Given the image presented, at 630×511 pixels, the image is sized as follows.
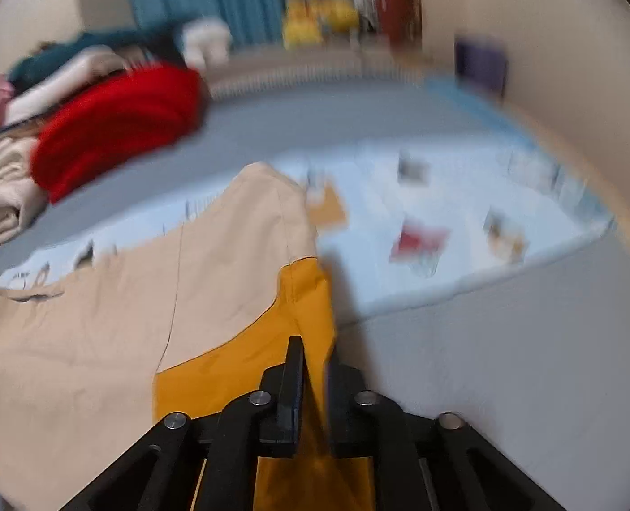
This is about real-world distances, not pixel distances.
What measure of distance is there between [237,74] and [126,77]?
521 mm

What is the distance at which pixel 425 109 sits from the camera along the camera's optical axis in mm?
582

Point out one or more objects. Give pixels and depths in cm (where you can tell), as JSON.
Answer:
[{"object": "garment", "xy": [310, 290]}, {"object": "grey cover", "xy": [512, 348], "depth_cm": 20.6}]

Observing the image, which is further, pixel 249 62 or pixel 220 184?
pixel 249 62

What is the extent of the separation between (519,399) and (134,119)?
34.32 inches

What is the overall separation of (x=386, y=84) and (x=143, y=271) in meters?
0.861

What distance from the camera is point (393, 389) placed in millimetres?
204

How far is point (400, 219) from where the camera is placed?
334 millimetres

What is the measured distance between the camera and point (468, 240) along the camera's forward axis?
299 mm

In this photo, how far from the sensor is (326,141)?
49.7 centimetres

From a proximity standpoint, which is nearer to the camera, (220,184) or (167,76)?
(220,184)

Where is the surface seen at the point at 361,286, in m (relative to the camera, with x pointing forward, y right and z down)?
(0.277, 0.047, 0.031)

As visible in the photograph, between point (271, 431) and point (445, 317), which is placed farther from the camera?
point (445, 317)

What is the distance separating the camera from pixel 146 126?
1.836 feet

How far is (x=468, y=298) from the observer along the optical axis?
0.250 m

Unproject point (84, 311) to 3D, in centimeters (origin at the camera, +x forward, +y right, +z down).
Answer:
(27.9, -31.8, 7.2)

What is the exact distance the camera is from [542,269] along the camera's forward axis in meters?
0.256

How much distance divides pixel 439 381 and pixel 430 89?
846mm
